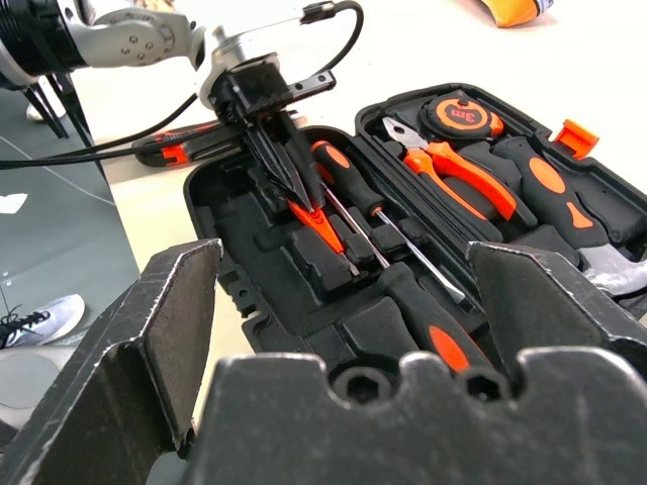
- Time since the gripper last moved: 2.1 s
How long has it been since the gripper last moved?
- It has been 2.1 seconds since the gripper last moved.
- i need the depth for point <200, 248>
(Unit: centimeters) Return JSON.
- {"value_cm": 8.9}
- Estimate the real-world distance between point <395, 254> and the spot at <320, 227>. (Unit: centimeters) Return JSON.
- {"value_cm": 5.1}
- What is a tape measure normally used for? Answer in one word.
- Measuring
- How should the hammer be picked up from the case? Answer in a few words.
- By its handle
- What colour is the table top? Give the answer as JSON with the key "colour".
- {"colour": "cream"}
